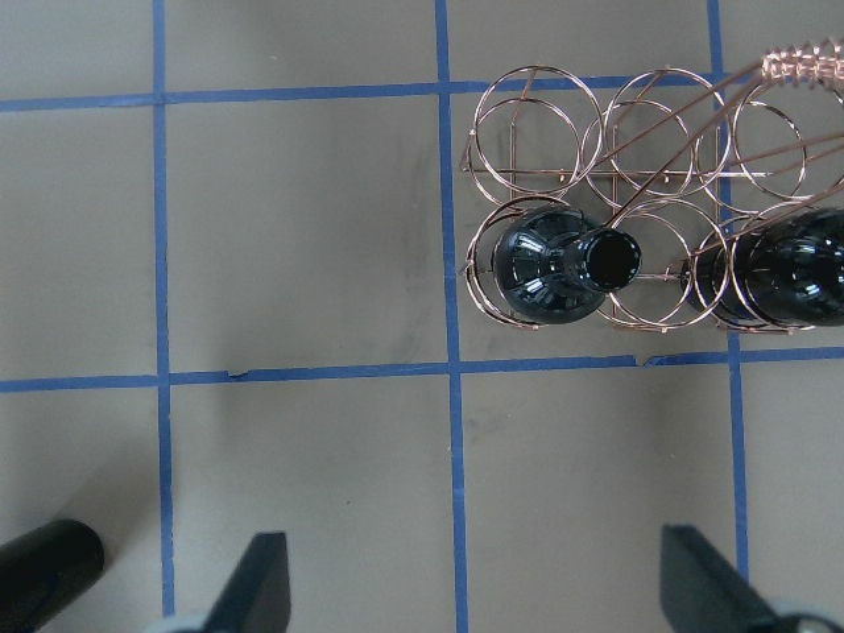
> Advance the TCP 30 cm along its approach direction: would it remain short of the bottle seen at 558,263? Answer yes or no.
No
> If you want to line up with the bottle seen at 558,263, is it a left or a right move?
Right
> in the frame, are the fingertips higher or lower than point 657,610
Higher
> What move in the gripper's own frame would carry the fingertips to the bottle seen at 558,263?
Right by 5.7 cm / up by 6.7 cm / forward by 16.9 cm
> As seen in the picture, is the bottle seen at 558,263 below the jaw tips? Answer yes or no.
No
